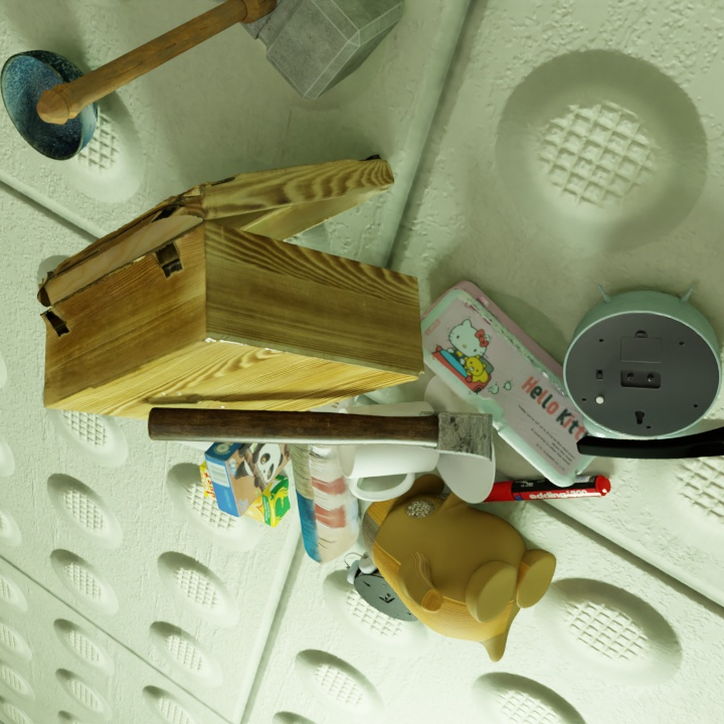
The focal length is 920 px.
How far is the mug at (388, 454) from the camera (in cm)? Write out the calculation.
Edges: (338, 453), (438, 453)
Real span ≈ 10.5 cm
Apparent span = 438 − 338 = 100 px
Distance = focal length × real span ÷ apparent span = 920 × 10.5 ÷ 100 = 96.6 cm
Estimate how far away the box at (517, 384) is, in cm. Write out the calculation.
Edges: (431, 306), (592, 460)
Real span ≈ 20.5 cm
Apparent span = √((592 − 431)² + (460 − 306)²) = 223 px
Distance = focal length × real span ÷ apparent span = 920 × 20.5 ÷ 223 = 84.6 cm
